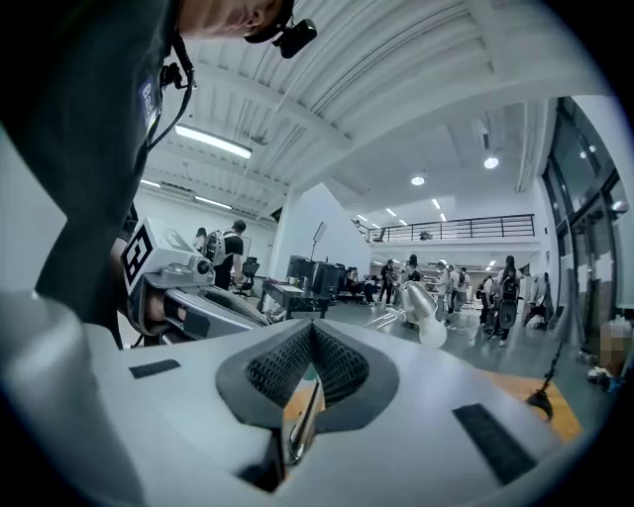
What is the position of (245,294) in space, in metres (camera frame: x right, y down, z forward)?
(-1.770, 1.117, 3.489)

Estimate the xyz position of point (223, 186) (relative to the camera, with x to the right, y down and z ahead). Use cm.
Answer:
(-245.3, -169.9, 344.9)

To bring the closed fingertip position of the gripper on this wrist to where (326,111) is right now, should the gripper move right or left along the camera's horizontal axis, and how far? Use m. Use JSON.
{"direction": "right", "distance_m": 0.129}

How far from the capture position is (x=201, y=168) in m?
2.610

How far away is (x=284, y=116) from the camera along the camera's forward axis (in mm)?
1276

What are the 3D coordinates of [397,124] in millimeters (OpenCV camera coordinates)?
(805, -1236, 1096)

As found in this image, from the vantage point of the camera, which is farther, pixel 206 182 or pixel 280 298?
pixel 206 182

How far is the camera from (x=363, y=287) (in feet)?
13.520

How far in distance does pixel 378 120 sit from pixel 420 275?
9.078 ft

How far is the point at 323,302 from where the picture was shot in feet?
5.257

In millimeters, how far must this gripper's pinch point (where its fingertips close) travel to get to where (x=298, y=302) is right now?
1430

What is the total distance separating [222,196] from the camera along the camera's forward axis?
3669 millimetres

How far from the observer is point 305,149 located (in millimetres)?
1966

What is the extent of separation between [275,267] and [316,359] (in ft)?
9.423

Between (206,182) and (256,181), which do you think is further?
(206,182)

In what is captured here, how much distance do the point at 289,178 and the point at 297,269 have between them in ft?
6.119

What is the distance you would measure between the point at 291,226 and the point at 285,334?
119.12 inches

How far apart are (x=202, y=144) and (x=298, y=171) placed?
178.0cm

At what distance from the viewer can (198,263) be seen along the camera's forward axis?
0.149 meters

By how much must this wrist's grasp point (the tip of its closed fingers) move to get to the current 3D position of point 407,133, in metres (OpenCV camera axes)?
(0.949, -1.253, 1.047)

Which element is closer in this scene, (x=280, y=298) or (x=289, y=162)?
(x=280, y=298)

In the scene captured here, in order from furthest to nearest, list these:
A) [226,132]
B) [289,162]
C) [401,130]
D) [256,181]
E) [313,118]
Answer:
1. [256,181]
2. [289,162]
3. [226,132]
4. [313,118]
5. [401,130]

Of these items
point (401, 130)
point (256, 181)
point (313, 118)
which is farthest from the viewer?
point (256, 181)

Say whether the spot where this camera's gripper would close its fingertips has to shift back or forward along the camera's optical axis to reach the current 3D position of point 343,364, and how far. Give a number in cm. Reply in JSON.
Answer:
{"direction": "back", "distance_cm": 3.5}

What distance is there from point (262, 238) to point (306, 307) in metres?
3.721

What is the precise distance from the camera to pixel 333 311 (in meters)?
3.159

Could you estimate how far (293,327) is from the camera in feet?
0.300
